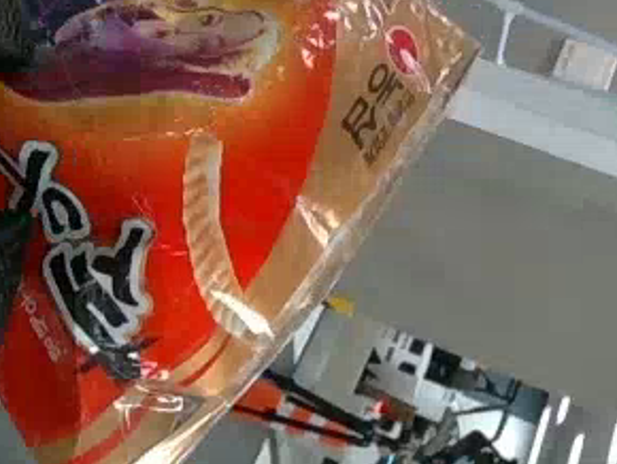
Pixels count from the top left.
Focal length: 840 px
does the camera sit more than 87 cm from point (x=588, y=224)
yes
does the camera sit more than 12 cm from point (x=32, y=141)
yes
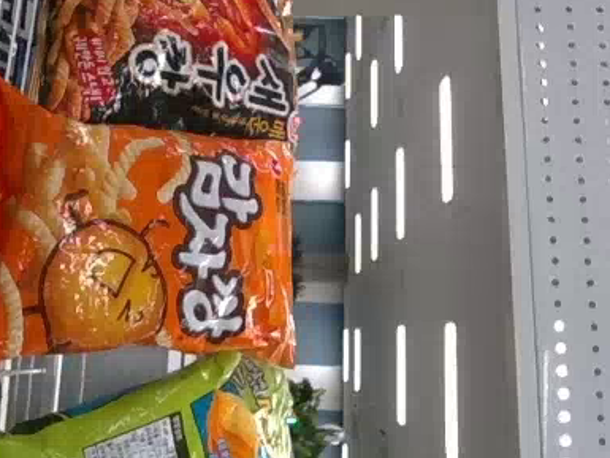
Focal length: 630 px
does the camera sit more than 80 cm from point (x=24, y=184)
no
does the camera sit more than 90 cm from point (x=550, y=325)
no
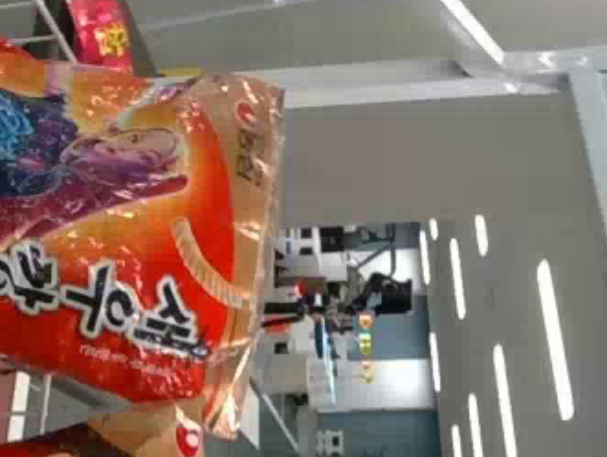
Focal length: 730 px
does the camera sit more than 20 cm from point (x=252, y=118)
yes
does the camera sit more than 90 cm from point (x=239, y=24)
yes
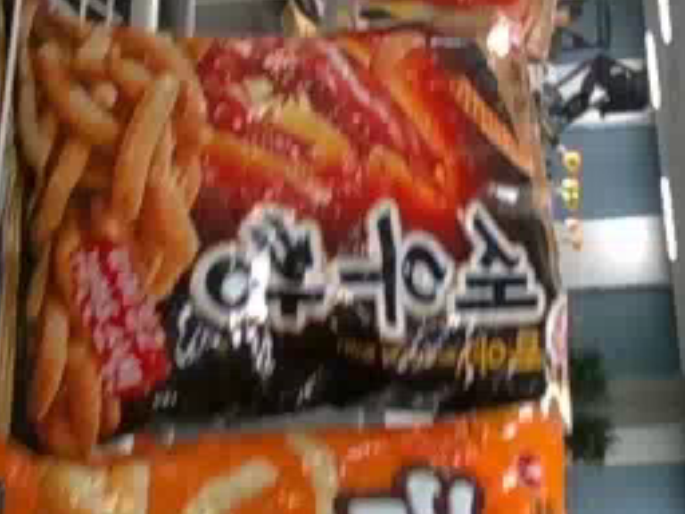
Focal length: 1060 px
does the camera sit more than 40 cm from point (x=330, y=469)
no
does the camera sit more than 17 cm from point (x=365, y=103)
yes
